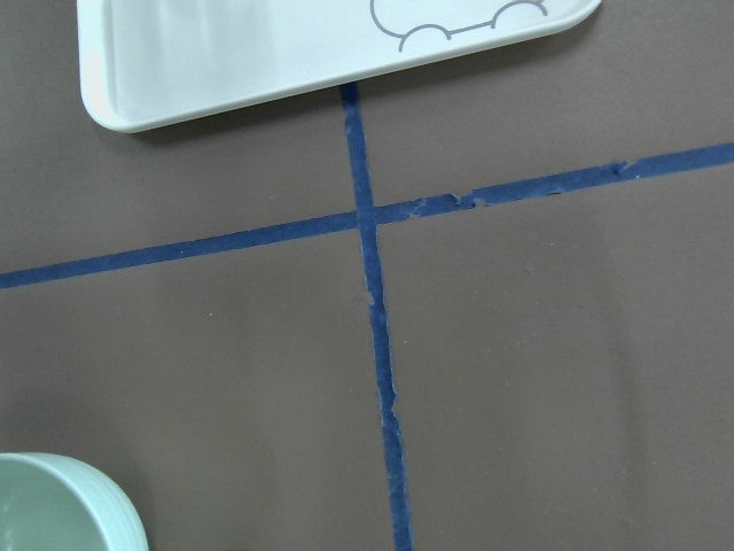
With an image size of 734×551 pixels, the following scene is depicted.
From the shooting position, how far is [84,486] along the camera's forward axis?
0.269 meters

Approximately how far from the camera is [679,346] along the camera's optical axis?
252 mm

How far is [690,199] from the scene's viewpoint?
0.839 ft

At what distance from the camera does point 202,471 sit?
0.997 feet

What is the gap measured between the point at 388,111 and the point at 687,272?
0.173 metres

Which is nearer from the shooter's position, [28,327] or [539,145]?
[539,145]

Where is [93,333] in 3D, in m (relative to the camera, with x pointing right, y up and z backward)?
(-0.170, -0.037, -0.329)

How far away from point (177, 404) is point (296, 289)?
9.9cm

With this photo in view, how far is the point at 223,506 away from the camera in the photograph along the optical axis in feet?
0.982

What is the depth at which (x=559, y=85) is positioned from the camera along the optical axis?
0.901ft

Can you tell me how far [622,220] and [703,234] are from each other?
0.037 meters

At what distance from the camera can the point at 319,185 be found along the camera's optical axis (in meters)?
0.301

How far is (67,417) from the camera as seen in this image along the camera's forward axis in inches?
12.92

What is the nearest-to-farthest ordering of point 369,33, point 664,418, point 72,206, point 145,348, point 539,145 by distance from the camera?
1. point 664,418
2. point 539,145
3. point 369,33
4. point 145,348
5. point 72,206

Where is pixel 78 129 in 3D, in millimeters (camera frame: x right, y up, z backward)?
(-188, 94, -344)

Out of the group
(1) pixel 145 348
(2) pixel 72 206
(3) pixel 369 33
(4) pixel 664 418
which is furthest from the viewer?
(2) pixel 72 206

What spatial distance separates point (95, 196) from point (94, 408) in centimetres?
13.2

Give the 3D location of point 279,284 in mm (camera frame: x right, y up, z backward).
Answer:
(-51, -6, -302)

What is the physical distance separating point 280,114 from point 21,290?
0.677ft

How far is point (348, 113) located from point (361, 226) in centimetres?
6.6

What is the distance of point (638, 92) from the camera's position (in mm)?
265

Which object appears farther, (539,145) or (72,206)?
(72,206)

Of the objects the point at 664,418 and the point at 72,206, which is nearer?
the point at 664,418
